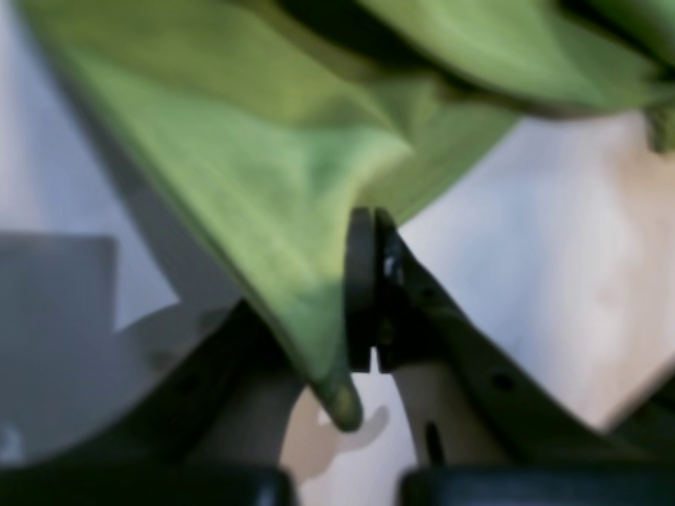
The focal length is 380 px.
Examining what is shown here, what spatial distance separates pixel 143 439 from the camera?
5.3 centimetres

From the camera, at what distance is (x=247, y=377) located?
0.224 ft

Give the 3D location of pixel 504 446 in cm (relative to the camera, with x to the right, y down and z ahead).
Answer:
(2.2, 2.6, 5.0)

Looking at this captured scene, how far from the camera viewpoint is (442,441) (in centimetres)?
7.2

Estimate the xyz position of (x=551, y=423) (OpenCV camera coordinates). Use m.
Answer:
(0.031, 0.025, 0.054)

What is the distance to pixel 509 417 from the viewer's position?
54 millimetres

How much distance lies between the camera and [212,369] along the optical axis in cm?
6.7

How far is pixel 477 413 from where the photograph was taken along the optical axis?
0.056m

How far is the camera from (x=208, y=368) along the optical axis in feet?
0.221

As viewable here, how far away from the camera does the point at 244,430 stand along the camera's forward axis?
0.068 m

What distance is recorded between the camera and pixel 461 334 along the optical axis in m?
0.073

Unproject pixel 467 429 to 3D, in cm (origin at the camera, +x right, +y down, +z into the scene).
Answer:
(2.1, 2.8, 6.0)
